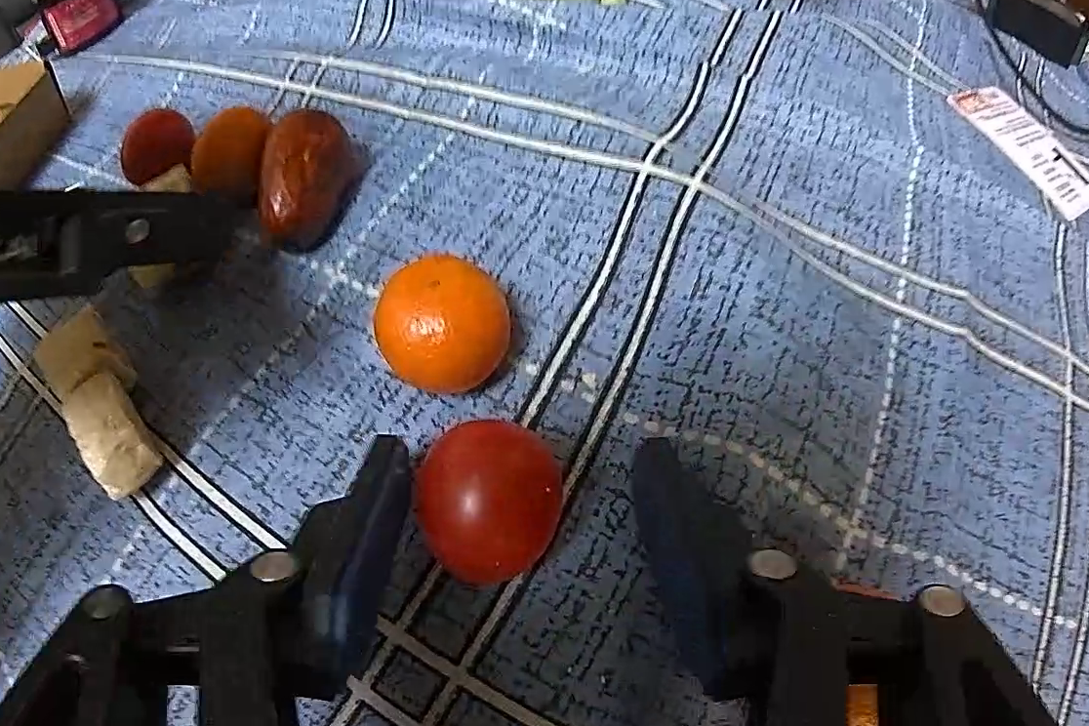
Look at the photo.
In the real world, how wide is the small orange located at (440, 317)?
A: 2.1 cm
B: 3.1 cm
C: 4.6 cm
B
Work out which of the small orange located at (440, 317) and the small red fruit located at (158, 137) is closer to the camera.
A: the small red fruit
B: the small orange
B
